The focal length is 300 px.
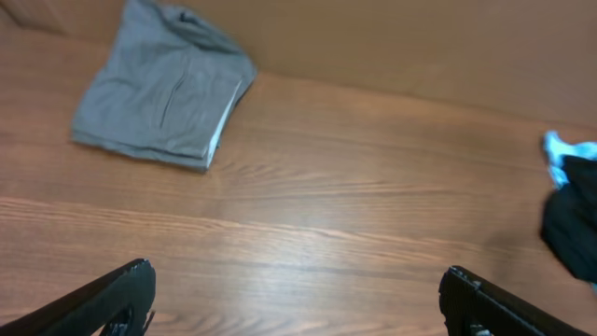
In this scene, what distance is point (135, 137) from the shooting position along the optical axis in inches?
21.36

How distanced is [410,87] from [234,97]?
439mm

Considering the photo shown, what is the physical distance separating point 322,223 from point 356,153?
18.7 cm

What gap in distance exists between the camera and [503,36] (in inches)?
23.93

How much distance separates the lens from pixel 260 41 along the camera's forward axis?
646 mm

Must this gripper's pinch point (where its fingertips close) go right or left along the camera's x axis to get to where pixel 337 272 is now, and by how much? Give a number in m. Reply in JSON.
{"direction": "right", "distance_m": 0.070}

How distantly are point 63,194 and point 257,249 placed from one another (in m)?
0.354

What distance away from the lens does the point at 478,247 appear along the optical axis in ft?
2.127

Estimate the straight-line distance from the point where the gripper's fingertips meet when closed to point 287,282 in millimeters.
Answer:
477

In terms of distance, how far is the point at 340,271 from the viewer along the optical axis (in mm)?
568

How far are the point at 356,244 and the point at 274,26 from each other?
465 mm

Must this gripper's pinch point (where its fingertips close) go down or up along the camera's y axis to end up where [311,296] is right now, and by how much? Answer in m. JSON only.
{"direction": "down", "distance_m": 0.194}

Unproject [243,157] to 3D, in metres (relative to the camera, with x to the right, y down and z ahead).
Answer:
(-0.116, -0.024, 0.627)

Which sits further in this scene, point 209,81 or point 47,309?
point 209,81

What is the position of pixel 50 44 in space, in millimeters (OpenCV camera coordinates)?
(-538, -268, 646)

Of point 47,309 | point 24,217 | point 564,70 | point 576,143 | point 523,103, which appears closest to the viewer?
point 47,309

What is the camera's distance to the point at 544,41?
61.3 cm

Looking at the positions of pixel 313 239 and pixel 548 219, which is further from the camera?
pixel 548 219

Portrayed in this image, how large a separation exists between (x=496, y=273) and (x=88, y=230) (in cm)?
79.3

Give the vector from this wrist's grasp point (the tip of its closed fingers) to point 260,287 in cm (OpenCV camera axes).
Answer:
(-6.8, 17.3, 43.4)

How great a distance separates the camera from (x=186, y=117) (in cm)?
57.3

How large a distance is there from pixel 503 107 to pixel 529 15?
12.01 inches

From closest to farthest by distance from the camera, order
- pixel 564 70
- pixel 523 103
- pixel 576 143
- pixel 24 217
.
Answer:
1. pixel 24 217
2. pixel 564 70
3. pixel 523 103
4. pixel 576 143

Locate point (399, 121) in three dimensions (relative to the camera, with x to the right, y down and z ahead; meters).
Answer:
(0.247, -0.117, 0.752)

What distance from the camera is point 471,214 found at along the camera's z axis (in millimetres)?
680

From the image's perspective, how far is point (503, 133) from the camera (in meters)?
0.809
